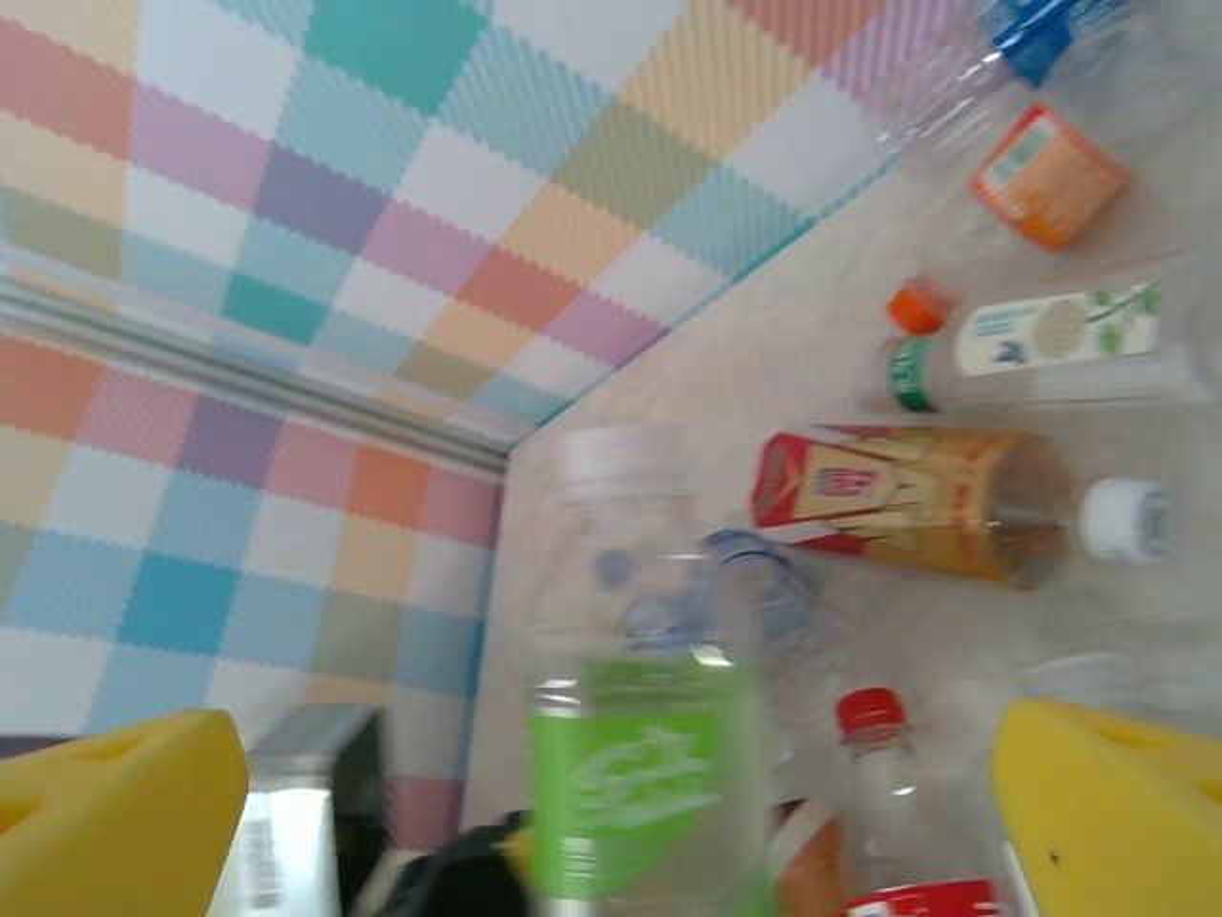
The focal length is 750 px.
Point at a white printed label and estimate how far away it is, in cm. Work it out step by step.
Location: (1089, 325)
Edges: (955, 343), (1157, 317)
Size in the image = √((1157 − 955)² + (343 − 317)²) = 204 px
Actual size ≈ 7.6 cm
Depth = focal length × actual size ÷ size in the image = 750 × 7.6 ÷ 204 = 27.9 cm
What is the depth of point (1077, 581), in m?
0.312
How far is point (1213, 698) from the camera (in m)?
0.262
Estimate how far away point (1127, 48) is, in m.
0.303
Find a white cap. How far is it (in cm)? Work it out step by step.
Location: (1127, 514)
Edges: (1079, 516), (1169, 524)
Size in the image = √((1169 − 1079)² + (524 − 516)²) = 90 px
Actual size ≈ 3.1 cm
Depth = focal length × actual size ÷ size in the image = 750 × 3.1 ÷ 90 = 25.8 cm
